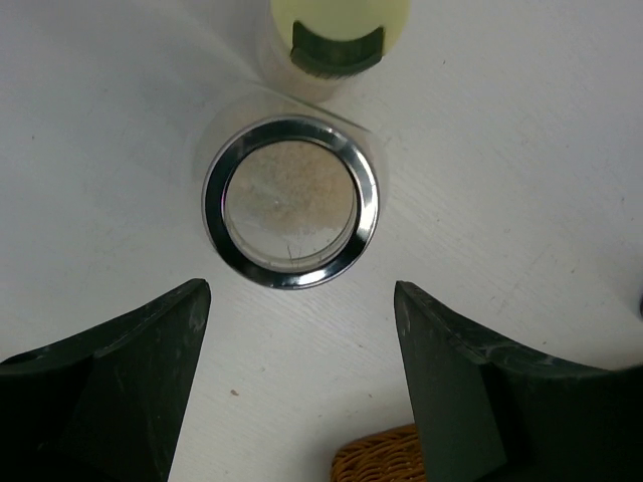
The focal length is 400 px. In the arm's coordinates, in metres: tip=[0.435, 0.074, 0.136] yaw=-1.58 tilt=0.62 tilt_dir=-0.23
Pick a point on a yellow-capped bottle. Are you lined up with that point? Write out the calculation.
Yellow-capped bottle: at (341, 30)
Going straight down, the gripper lands at: (296, 278)
Error right in the image ~ 0.015 m
Error up in the image ~ 0.090 m
Image right, in the arm's axes = (cos(yaw), sin(yaw)) = (cos(-1.58), sin(-1.58)) = (-0.009, -1.000)
Image up, in the arm's axes = (-sin(yaw), cos(yaw)) = (1.000, -0.009)
Move = error right * image right + error up * image up = 0.015 * (-0.009, -1.000) + 0.090 * (1.000, -0.009) = (0.090, -0.016) m
Goal = tip + move = (0.435, 0.074) + (0.090, -0.016) = (0.525, 0.058) m
Length of the move = sqrt(0.090**2 + (-0.016)**2) = 0.091 m
Lined up (within 0.02 m)? 0.091 >= 0.02, so no
